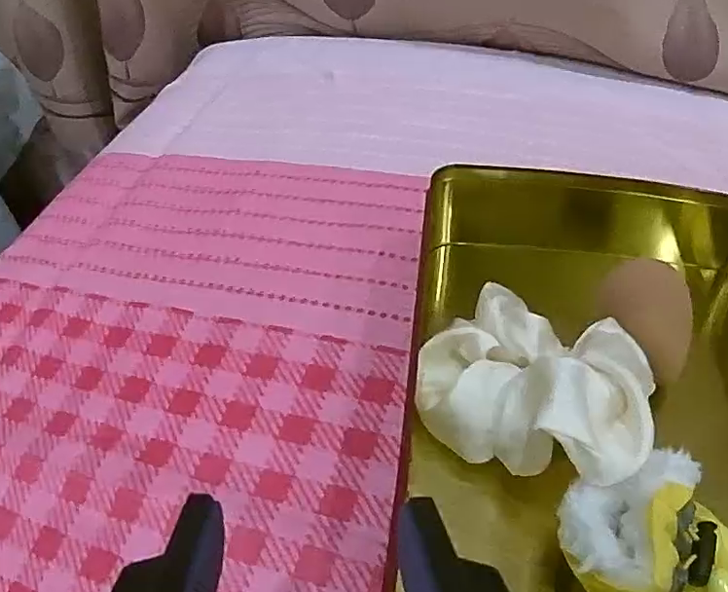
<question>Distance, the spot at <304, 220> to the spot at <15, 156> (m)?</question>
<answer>0.666</answer>
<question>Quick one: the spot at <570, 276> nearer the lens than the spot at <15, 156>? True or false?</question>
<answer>true</answer>
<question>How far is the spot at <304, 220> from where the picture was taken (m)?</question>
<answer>0.330</answer>
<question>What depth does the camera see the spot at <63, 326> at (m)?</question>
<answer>0.278</answer>
